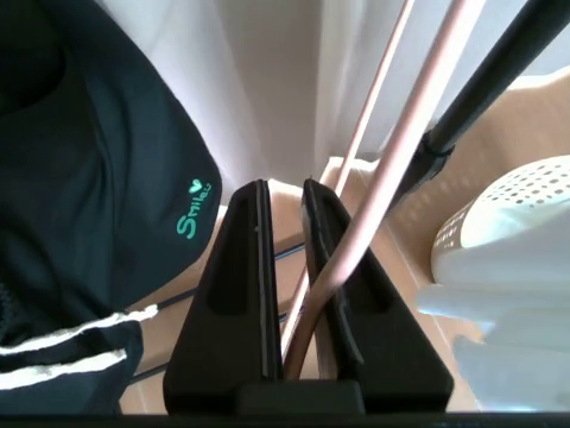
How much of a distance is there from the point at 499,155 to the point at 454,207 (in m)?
0.223

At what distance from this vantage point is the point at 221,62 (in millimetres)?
560

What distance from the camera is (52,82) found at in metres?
0.254

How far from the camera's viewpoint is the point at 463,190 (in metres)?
1.208

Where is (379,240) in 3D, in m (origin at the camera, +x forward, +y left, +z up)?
(1.169, -0.273, -0.077)

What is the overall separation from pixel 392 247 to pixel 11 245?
1.064 m

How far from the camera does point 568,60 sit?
47.00 inches

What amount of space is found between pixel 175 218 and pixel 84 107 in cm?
24.0

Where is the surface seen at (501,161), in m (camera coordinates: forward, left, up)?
(1.229, -0.653, 0.161)

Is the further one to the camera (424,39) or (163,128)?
(424,39)

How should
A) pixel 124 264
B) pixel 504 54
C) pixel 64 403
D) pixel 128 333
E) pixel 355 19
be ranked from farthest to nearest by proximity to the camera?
pixel 355 19, pixel 124 264, pixel 128 333, pixel 64 403, pixel 504 54

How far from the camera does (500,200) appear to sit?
109.9 centimetres

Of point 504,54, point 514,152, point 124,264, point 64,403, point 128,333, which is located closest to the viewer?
point 504,54

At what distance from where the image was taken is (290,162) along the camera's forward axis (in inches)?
39.60

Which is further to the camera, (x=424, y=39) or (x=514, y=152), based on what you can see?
(x=514, y=152)

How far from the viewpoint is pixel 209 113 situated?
621 mm

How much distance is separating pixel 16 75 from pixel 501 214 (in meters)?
1.166

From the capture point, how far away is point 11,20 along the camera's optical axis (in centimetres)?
22.0

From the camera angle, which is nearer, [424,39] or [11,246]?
[11,246]

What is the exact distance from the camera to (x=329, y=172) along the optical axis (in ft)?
3.919

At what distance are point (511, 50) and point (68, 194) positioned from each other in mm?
291

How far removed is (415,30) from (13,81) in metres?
0.608

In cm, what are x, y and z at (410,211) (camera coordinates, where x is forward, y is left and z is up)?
(119.5, -37.0, 1.0)
